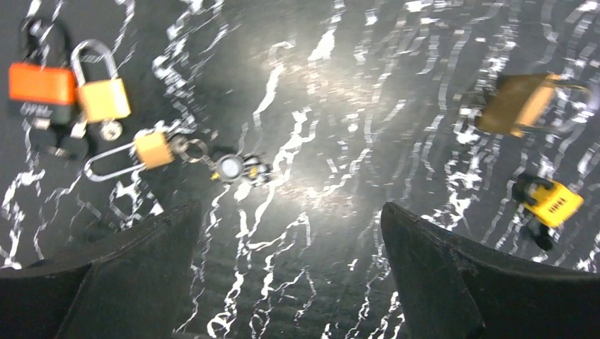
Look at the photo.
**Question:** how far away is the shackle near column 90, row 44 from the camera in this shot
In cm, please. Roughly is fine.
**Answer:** The camera is 25 cm from the shackle near column 90, row 44.

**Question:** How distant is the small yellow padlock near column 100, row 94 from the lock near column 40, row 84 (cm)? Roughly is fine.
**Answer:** Somewhere around 4 cm.

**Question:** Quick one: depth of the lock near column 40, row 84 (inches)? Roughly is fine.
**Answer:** I'd estimate 9 in.

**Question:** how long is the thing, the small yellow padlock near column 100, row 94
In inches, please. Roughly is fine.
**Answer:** Estimated 3 in.

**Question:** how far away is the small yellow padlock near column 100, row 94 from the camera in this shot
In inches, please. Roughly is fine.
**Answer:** 10 in.

